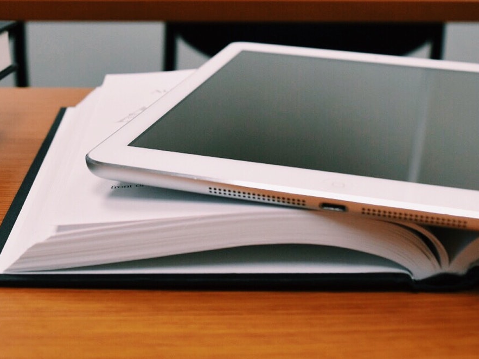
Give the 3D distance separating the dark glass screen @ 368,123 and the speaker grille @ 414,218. ~0.055 metres.
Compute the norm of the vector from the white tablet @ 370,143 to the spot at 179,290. ~0.067 metres.
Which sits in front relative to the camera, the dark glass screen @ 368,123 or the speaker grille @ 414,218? The speaker grille.
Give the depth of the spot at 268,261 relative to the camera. ~0.234 metres.
